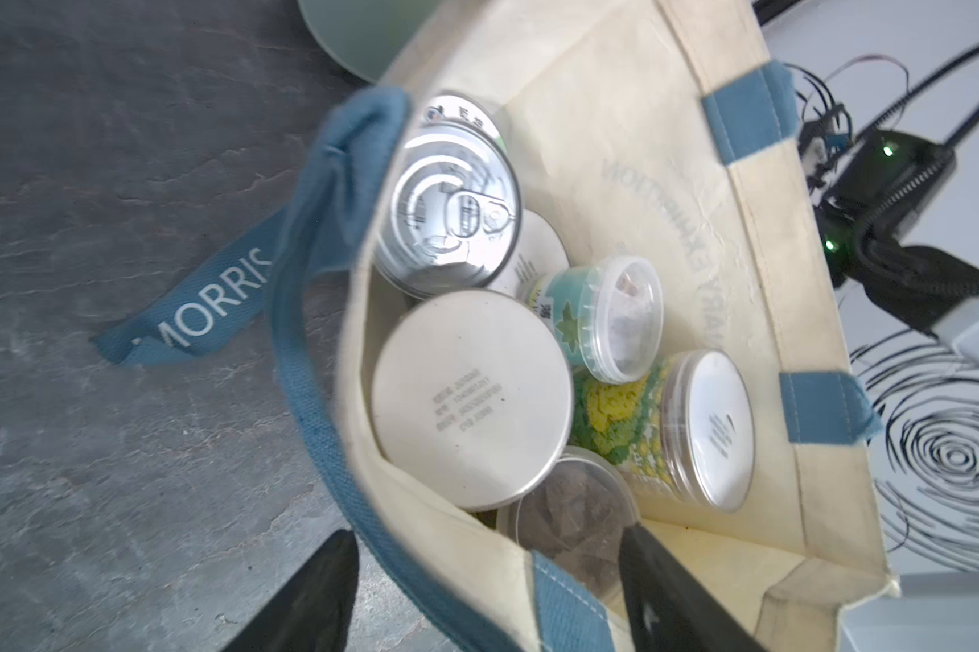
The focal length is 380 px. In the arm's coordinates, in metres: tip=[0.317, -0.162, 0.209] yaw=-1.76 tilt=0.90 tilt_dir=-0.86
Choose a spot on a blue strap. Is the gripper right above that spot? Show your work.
Blue strap: at (750, 108)
Where the gripper would land: (299, 459)
Offset right in the picture: about 0.147 m
Offset up in the picture: about 0.169 m
Picture right, in the arm's axes = (cos(yaw), sin(yaw)) = (cos(-1.76), sin(-1.76)) = (-0.188, -0.982)
Picture up, in the arm's axes = (-sin(yaw), cos(yaw)) = (0.982, -0.188)
Move = offset right * picture right + offset up * picture up = 0.147 * (-0.188, -0.982) + 0.169 * (0.982, -0.188) = (0.138, -0.176) m
Goal = tip + move = (0.317, -0.162) + (0.138, -0.176) = (0.455, -0.338) m
Length of the move = sqrt(0.138^2 + (-0.176)^2) = 0.224 m
Lined up (within 0.02 m)? 0.224 >= 0.02, so no
